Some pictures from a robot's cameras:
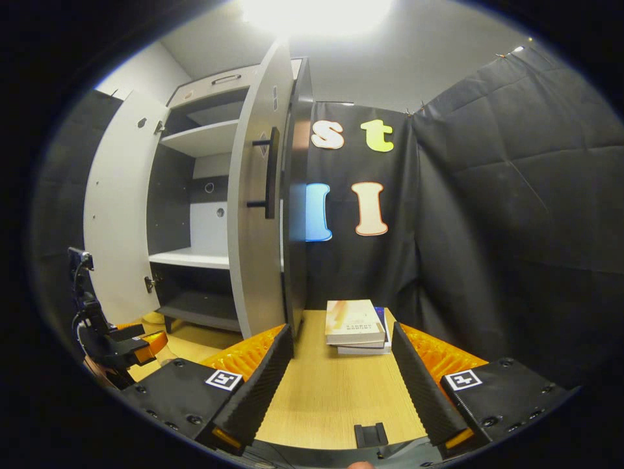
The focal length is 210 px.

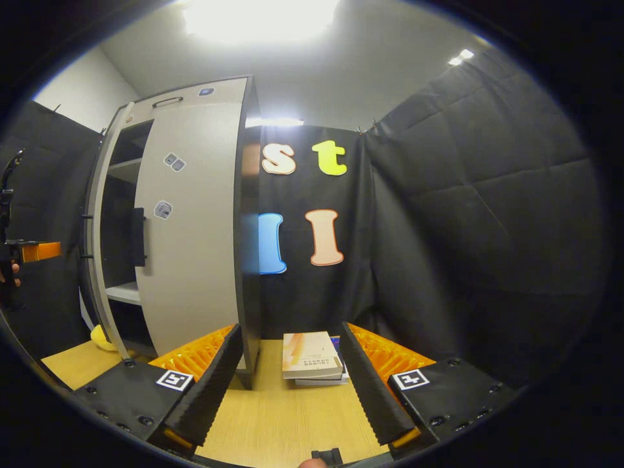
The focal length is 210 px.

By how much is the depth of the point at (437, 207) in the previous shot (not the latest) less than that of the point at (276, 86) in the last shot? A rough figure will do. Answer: 38 cm
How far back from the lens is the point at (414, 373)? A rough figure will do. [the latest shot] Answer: 7 cm
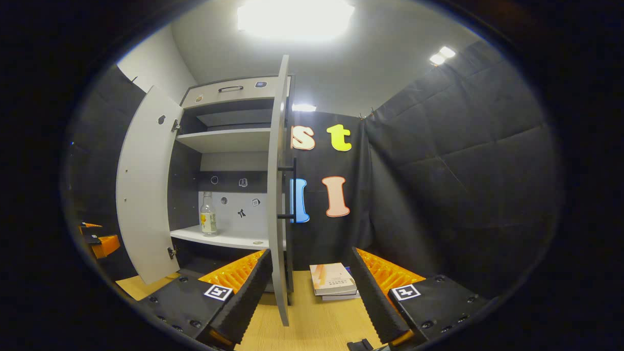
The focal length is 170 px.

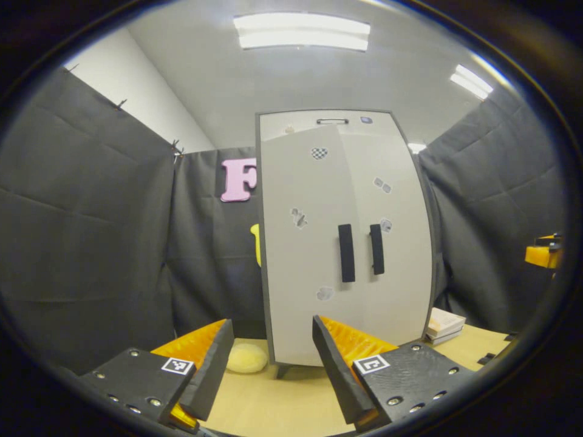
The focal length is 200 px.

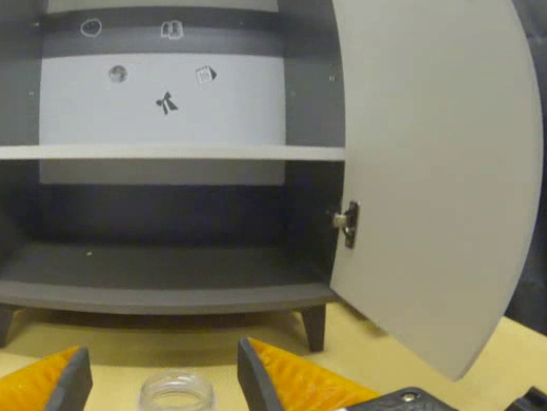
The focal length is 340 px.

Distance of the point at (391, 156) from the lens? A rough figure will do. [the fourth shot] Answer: 53 cm
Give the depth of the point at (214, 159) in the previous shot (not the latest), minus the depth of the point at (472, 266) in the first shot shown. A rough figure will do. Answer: 59 cm
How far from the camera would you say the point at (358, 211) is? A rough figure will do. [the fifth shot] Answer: 40 cm
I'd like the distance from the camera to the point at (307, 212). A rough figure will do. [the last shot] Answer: 55 cm
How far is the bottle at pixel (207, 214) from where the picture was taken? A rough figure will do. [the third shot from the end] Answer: 49 cm
